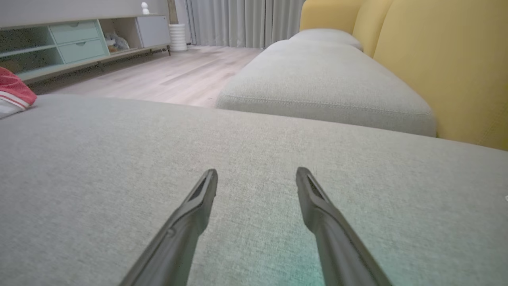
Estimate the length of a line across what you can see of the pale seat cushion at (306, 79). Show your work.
True size ≈ 49.3 cm
Edges: (240, 71), (418, 94)
Apparent size = √((418 - 240)² + (94 - 71)²) = 179 px
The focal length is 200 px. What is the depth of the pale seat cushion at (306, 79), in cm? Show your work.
Distance from the camera = focal length × true size / apparent size = 200 × 49.3 / 179 = 55.1 cm
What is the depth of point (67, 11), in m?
1.78
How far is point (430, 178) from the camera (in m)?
0.18
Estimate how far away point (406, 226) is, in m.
0.14
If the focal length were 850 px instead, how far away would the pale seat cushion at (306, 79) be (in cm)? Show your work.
Distance from the camera = focal length × true size / apparent size = 850 × 49.3 / 179 = 234.1 cm
